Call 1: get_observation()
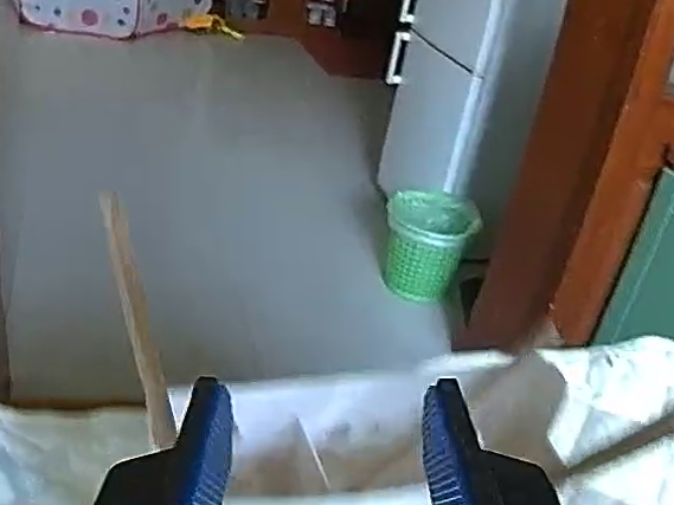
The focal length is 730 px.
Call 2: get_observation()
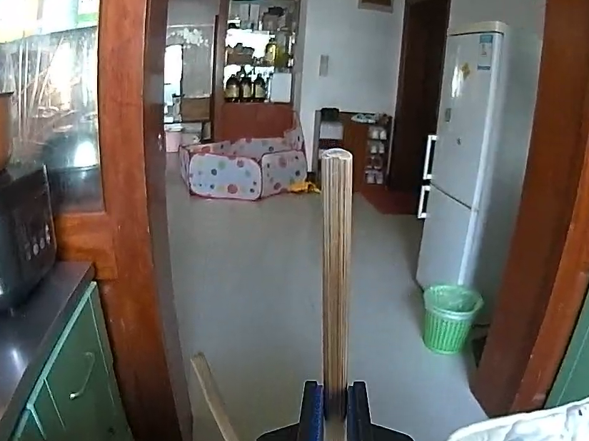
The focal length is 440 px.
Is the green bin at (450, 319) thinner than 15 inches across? Yes.
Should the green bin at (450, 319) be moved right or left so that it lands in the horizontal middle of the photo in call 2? left
